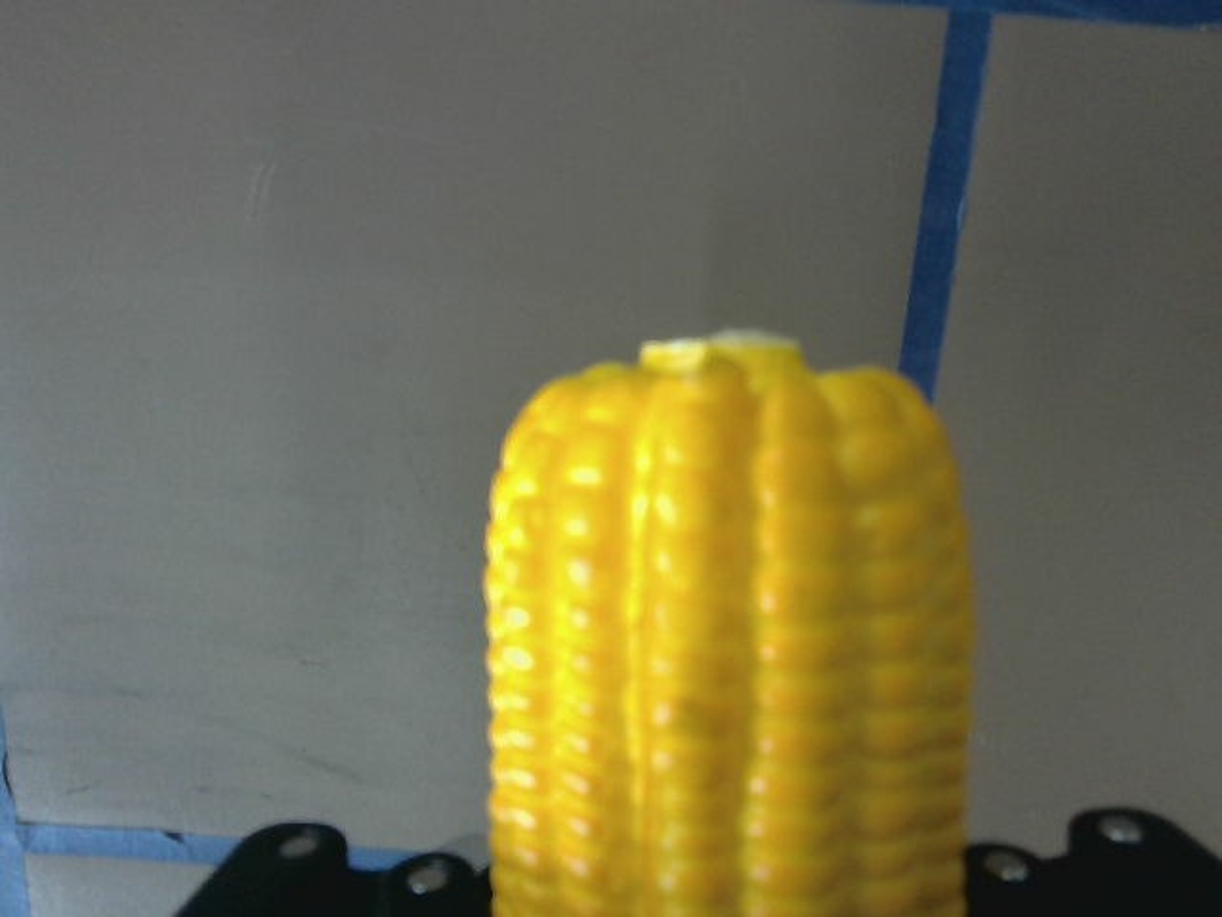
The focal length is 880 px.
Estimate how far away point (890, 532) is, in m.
0.092
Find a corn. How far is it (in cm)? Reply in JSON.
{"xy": [728, 583], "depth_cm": 9.2}
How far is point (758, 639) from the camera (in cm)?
9.2
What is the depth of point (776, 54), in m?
0.194
